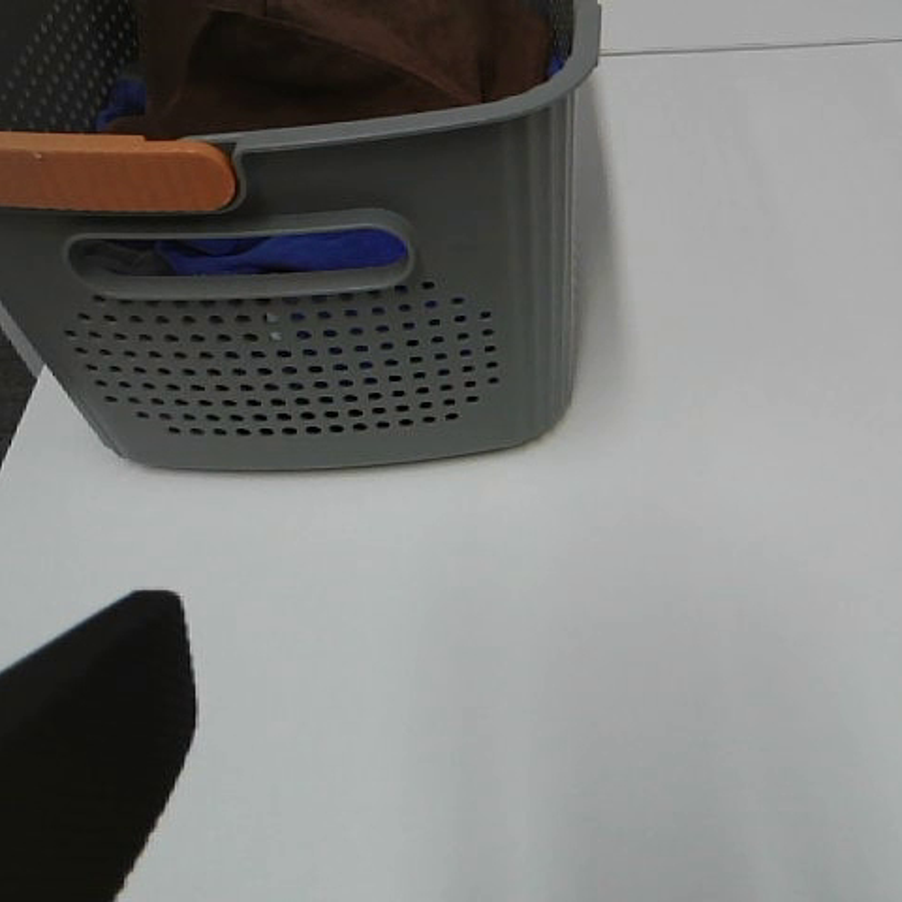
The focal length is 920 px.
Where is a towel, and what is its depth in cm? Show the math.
Location: (326, 46)
Edge pixels: (143, 69), (547, 69)
Apparent span = 547 - 143 = 404 px
Actual span ≈ 21.3 cm
Distance from the camera = focal length · actual span / apparent span = 920 · 21.3 / 404 = 48.5 cm
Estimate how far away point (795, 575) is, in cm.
40.2
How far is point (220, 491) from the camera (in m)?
0.443
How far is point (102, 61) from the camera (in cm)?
50.2
